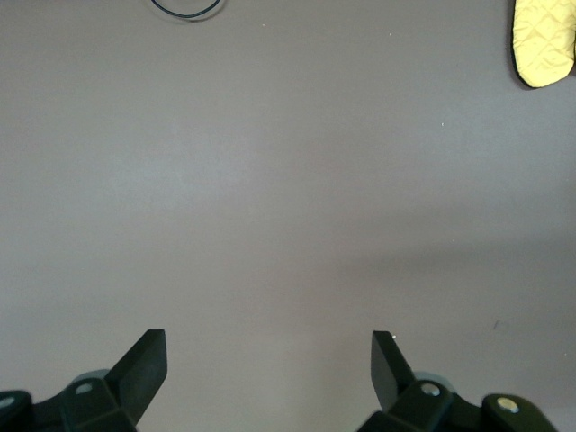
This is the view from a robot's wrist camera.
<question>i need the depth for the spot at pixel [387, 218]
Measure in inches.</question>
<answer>Roughly 24.6 inches.</answer>
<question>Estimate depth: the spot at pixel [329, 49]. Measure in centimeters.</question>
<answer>It's roughly 60.1 centimeters from the lens.</answer>
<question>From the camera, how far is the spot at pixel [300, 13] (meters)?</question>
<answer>Looks like 0.597 meters.</answer>
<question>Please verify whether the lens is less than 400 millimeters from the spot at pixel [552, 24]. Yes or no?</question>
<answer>No</answer>
